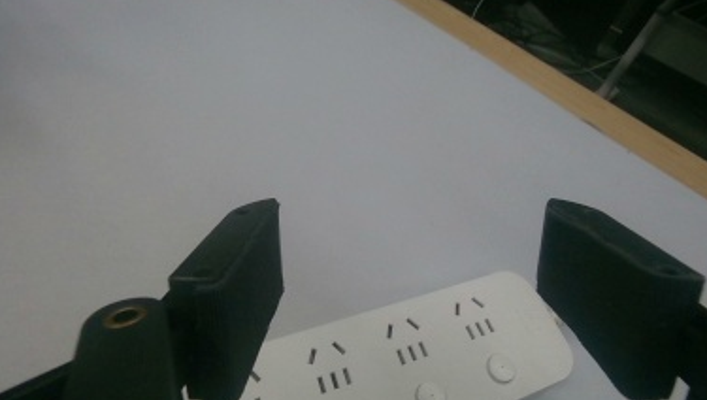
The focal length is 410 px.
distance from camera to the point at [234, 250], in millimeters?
79 millimeters.
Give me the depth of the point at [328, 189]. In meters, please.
0.305 meters.
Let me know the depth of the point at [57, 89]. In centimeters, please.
32.8 centimeters.
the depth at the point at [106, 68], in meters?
0.351 meters.
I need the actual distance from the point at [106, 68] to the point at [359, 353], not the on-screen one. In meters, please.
0.321 meters.
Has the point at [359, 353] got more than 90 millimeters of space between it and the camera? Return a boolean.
True
